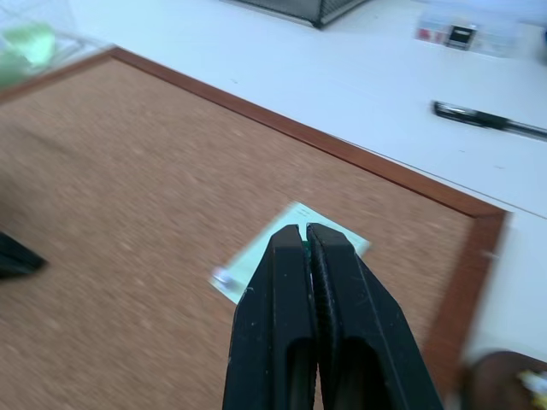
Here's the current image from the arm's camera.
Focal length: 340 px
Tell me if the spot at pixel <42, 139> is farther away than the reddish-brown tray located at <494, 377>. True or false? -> true
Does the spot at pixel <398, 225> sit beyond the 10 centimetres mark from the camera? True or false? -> true
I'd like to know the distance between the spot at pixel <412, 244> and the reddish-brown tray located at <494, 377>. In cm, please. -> 7.1
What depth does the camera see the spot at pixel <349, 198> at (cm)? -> 21.2
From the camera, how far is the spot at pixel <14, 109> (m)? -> 0.270
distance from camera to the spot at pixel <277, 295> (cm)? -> 6.6
